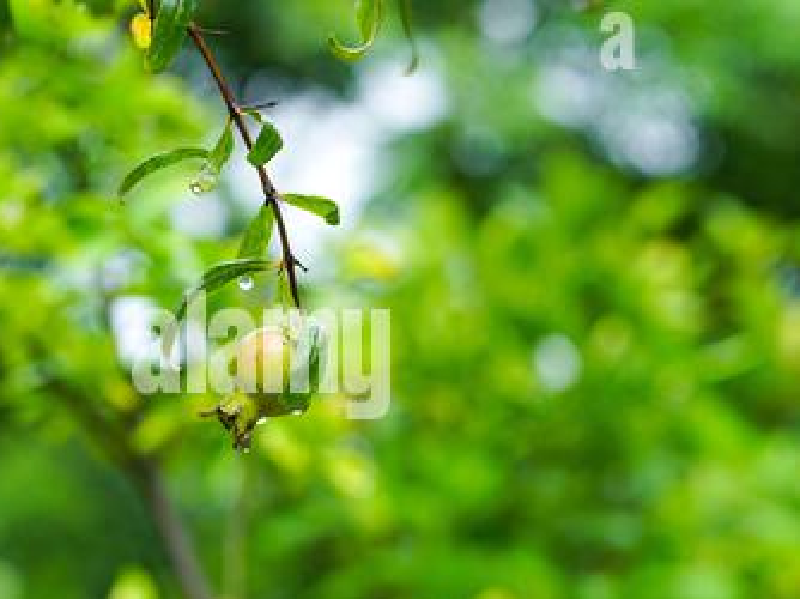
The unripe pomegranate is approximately 1 in in width.
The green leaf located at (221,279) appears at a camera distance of 26 in.
